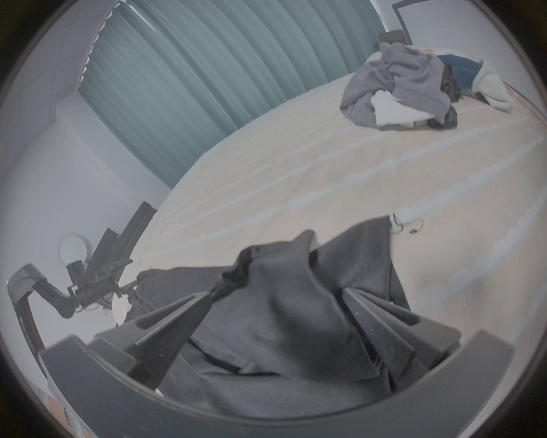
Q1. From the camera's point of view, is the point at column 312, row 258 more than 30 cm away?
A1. No

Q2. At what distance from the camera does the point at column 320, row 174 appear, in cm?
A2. 21.2 cm

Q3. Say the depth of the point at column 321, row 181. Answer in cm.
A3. 20.1 cm

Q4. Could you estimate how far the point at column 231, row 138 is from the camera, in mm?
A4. 984 mm

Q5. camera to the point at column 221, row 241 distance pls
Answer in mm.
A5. 241 mm

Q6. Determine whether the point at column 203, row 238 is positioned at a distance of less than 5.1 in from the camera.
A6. No

